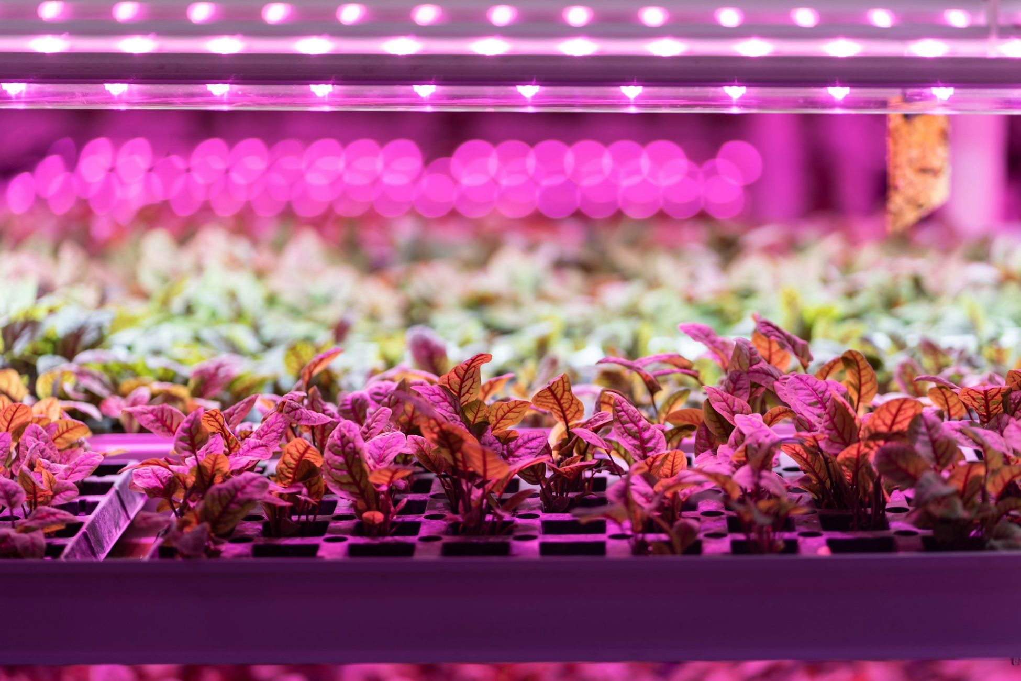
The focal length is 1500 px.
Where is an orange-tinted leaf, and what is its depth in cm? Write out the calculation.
Position in the image: (858, 379)
Edges: (853, 350), (865, 406)
Span in the image = sqrt((865 - 853)^2 + (406 - 350)^2) = 57 px
Physical span: about 3.4 cm
Depth = focal length * physical span / span in the image = 1500 * 3.4 / 57 = 89.5 cm
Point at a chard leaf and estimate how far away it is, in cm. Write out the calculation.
Position in the image: (232, 501)
Edges: (200, 522), (263, 477)
Span in the image = sqrt((263 - 200)^2 + (522 - 477)^2) = 77 px
Physical span: about 4.1 cm
Depth = focal length * physical span / span in the image = 1500 * 4.1 / 77 = 79.9 cm
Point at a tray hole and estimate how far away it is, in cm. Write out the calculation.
Position in the image: (740, 527)
Edges: (727, 524), (794, 526)
Span in the image = sqrt((794 - 727)^2 + (526 - 524)^2) = 67 px
Physical span: about 3.8 cm
Depth = focal length * physical span / span in the image = 1500 * 3.8 / 67 = 85.1 cm
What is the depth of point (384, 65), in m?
0.84
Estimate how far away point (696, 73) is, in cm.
84.0
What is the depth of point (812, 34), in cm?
94.0
